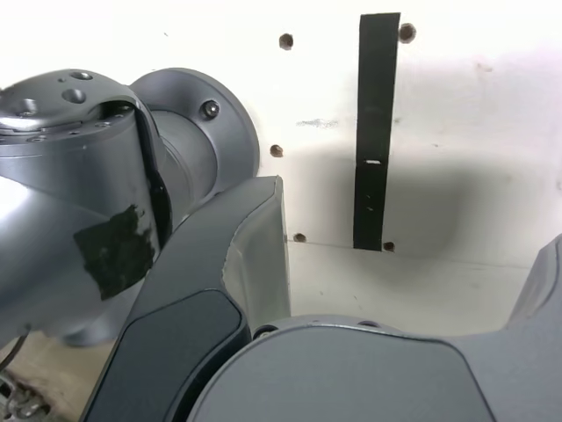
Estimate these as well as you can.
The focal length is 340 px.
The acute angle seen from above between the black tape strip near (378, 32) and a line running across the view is 85°.
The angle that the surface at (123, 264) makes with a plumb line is 19°.
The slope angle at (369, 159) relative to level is 0°.
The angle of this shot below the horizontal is 55°.
